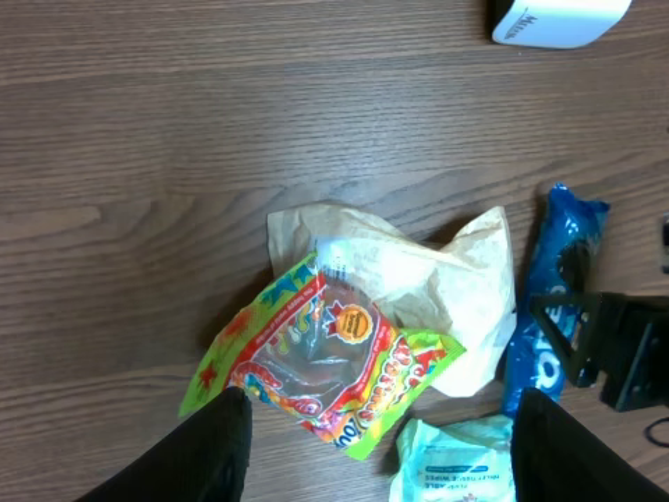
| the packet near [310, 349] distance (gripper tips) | 202 mm. |
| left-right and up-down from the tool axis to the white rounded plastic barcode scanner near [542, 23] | Right by 123 mm, up by 78 mm. |
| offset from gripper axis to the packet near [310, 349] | Left by 41 mm, down by 111 mm. |
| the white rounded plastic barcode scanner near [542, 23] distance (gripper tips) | 335 mm. |
